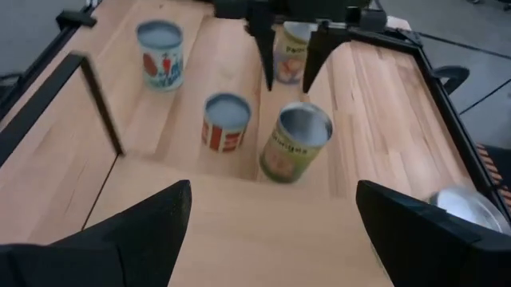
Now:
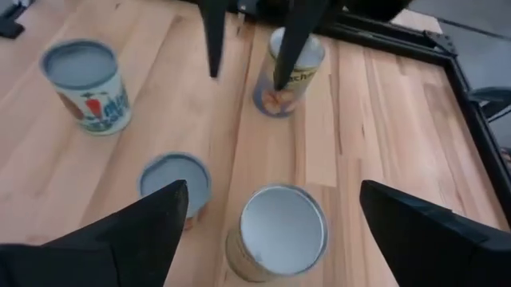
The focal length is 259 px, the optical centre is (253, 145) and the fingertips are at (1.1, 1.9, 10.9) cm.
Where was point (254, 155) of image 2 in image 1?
[273, 108]
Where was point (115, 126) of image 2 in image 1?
[173, 84]
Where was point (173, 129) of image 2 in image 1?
[213, 90]
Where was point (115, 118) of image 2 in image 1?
[175, 77]
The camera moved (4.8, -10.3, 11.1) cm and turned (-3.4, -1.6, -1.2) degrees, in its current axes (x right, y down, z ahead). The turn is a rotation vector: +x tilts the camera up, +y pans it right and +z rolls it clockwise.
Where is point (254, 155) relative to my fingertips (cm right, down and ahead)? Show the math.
Match in image 1: (273, 108)
Lens distortion: small
Corrected for the turn = (273, 108) rotated by (3.4, 1.6, 1.2) degrees = (281, 93)
Parallax in y = 93 - 155 = -62 px
Pixels from centre = 93 - 145 = -52 px
Depth = (focal length * move down - pixels from centre * move ahead) / parallax = (259 * (-10.3) - (-52) * 11.1) / (-62) = (-2667.7 - (-577.2)) / (-62) = -2090.5 / (-62) = 33.7 cm
Right of the camera = (x - centre x) * depth / focal length = (254 - 253) * 33.7 / 259 = 0.1 cm
Down from the camera = (y - centre y) * depth / focal length = (155 - 145) * 33.7 / 259 = 1.3 cm
From the fingertips = (right, down, depth) - fingertips = (0.1, 1.3, 33.7) - (1.1, 1.9, 10.9) = (-1.0, -0.6, 22.8) cm
Between the fingers? no
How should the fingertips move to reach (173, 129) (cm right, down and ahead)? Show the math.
Match in image 1: (213, 90)
Lens distortion: small
Corrected for the turn = (213, 90) rotated by (3.4, 1.6, 1.2) degrees = (221, 73)
Parallax in y = 73 - 129 = -56 px
Pixels from centre = 73 - 145 = -72 px
Depth = (focal length * move down - pixels from centre * move ahead) / parallax = (259 * (-10.3) - (-72) * 11.1) / (-56) = (-2667.7 - (-799.2)) / (-56) = -1868.5 / (-56) = 33.4 cm
Right of the camera = (x - centre x) * depth / focal length = (173 - 253) * 33.4 / 259 = -10.3 cm
Down from the camera = (y - centre y) * depth / focal length = (129 - 145) * 33.4 / 259 = -2.1 cm
From the fingertips = (right, down, depth) - fingertips = (-10.3, -2.1, 33.4) - (1.1, 1.9, 10.9) = (-11.4, -4.0, 22.5) cm
Between the fingers? no
